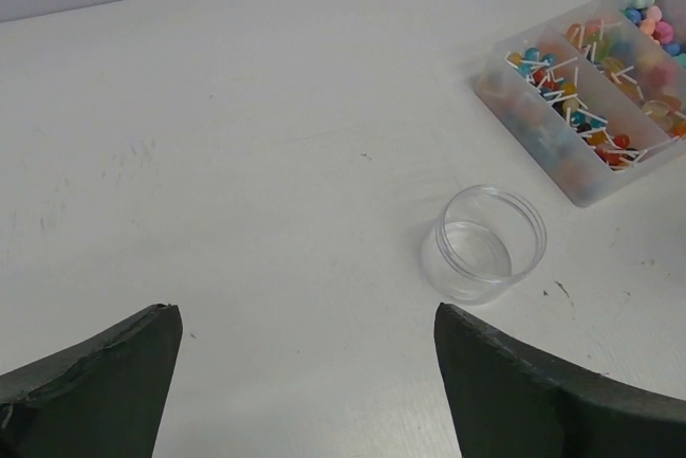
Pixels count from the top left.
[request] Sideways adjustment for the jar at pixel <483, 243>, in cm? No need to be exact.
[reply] Right 16 cm
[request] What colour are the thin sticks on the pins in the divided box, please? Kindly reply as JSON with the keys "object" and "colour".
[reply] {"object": "pin sticks", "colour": "white"}
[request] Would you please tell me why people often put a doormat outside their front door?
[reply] People use a doormat so that visitors can wipe dirt and moisture off their shoes before coming inside.
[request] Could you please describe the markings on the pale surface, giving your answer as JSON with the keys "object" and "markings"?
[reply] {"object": "pale surface", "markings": "small dark scuffs and scratches"}
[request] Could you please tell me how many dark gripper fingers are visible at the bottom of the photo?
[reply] There are two dark gripper fingers visible.
